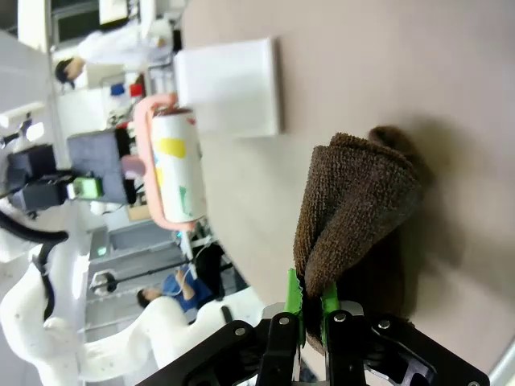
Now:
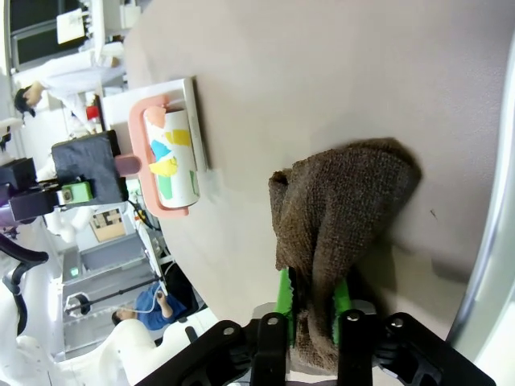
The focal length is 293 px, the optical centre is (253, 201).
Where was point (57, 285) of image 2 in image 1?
[83, 262]
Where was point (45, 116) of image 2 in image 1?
[83, 94]
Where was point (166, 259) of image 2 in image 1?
[198, 242]
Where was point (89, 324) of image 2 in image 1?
[113, 303]
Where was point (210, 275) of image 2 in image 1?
[262, 251]
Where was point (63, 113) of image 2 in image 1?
[101, 93]
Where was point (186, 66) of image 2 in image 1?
[265, 28]
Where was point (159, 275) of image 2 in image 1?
[190, 258]
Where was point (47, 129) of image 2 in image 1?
[83, 106]
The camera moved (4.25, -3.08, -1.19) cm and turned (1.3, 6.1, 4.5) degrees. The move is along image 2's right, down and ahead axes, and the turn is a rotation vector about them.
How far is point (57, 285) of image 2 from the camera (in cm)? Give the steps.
Match in image 1: (83, 262)
Lens distortion: too large to triangulate
Depth ≈ 430.9 cm
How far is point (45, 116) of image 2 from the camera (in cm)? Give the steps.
Match in image 1: (83, 94)
Lens distortion: too large to triangulate
Depth ≈ 450.2 cm
